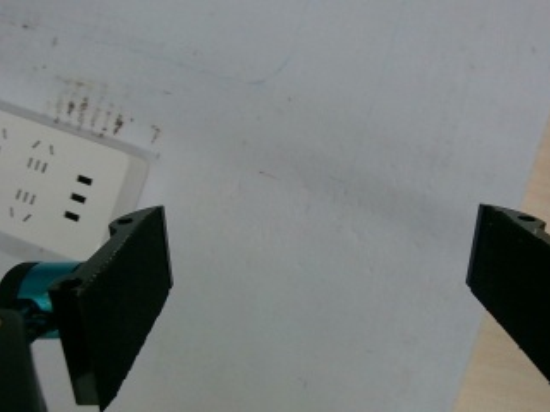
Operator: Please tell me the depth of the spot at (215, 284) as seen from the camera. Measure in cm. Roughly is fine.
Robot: 29
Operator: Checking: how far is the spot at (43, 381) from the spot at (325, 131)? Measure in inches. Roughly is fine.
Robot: 12
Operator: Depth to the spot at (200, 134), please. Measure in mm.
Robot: 295
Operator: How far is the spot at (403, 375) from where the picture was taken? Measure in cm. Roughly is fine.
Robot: 26
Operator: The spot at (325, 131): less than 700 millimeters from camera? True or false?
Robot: True.
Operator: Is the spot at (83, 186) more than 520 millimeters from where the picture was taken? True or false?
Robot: False.
